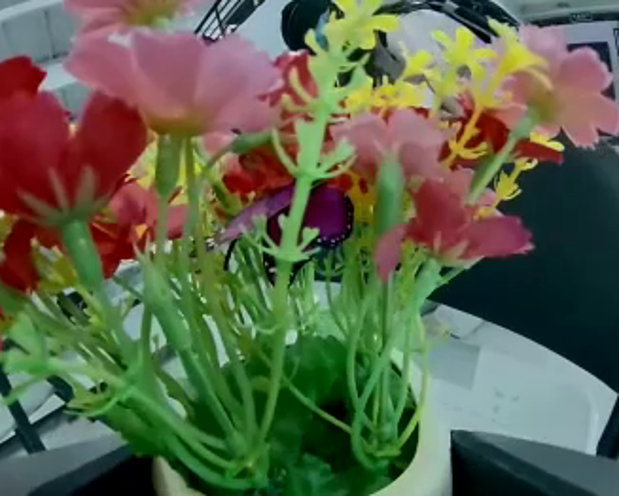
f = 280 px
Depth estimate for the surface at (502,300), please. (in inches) The surface at (502,300) sits about 8.2 inches away.
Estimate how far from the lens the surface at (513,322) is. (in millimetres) The camera is 199 millimetres from the surface at (513,322).
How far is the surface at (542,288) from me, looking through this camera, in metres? I'd estimate 0.183 metres.
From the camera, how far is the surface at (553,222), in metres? 0.181 metres or so.
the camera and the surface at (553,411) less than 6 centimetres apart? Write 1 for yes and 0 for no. 0
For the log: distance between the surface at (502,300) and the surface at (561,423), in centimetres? The distance is about 10.5 centimetres.
